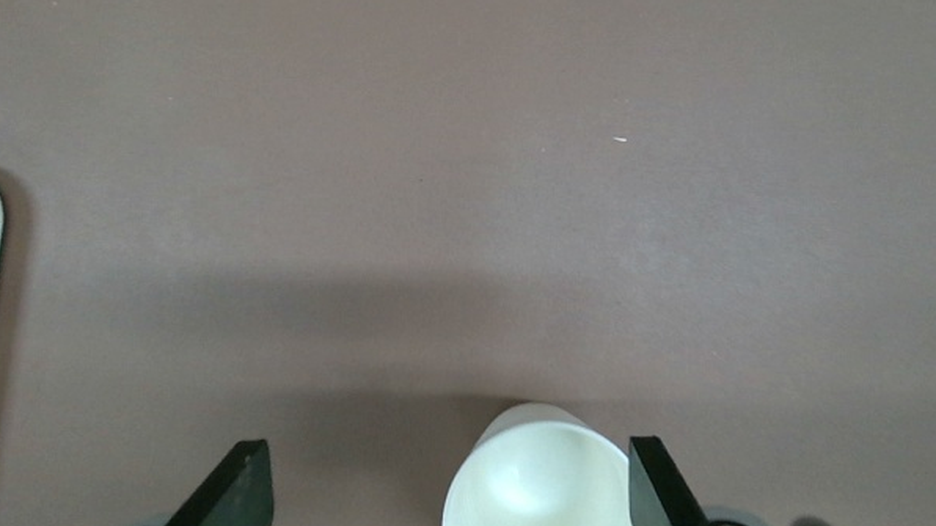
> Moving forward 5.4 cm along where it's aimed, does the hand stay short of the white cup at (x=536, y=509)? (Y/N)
Y
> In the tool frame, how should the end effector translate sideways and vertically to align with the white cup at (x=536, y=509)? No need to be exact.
right 0.03 m, down 0.09 m
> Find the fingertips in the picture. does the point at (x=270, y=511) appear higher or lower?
lower
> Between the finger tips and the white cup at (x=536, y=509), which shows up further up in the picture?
the finger tips
